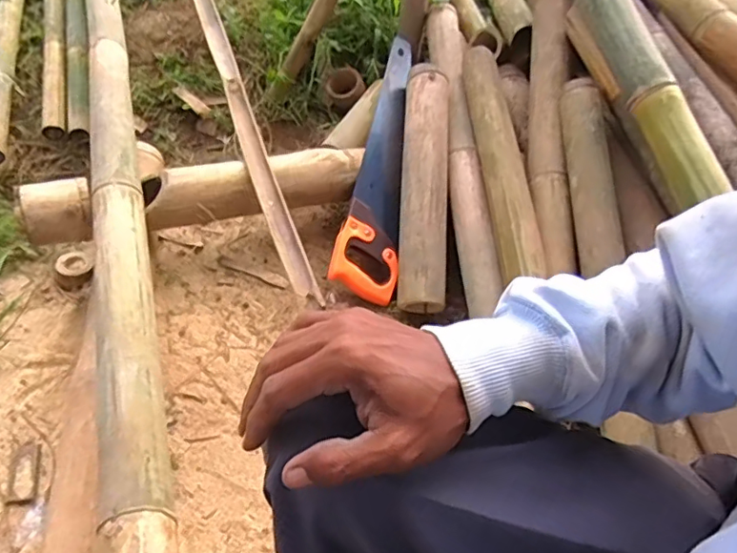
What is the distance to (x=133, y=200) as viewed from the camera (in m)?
0.749

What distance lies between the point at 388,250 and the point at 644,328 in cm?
59.3

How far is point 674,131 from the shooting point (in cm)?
74.3

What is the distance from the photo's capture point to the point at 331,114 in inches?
46.39

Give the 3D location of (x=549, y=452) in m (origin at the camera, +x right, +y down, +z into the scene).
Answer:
(0.115, 0.112, 0.351)

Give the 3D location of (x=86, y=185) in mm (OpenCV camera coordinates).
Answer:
(-391, -126, 766)

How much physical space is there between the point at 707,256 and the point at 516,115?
76.5 cm

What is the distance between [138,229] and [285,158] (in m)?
0.264

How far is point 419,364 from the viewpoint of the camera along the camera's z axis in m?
0.300

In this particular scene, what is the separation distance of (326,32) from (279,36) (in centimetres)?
9.6

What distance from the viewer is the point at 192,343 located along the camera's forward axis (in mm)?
808

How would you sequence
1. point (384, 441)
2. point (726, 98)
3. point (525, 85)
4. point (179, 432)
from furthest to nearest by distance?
1. point (525, 85)
2. point (726, 98)
3. point (179, 432)
4. point (384, 441)

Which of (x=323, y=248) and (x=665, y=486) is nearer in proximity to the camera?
(x=665, y=486)

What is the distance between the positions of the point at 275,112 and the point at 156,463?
814mm

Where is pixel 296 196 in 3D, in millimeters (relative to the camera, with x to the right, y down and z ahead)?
(-116, -128, 894)

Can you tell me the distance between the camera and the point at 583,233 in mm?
818

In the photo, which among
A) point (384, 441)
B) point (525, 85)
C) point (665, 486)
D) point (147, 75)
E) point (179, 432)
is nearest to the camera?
point (384, 441)

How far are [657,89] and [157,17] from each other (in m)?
1.017

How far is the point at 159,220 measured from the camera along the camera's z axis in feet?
2.626

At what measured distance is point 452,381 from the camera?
30.2cm

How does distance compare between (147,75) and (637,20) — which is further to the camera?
(147,75)

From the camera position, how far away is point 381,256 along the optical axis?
0.906 meters
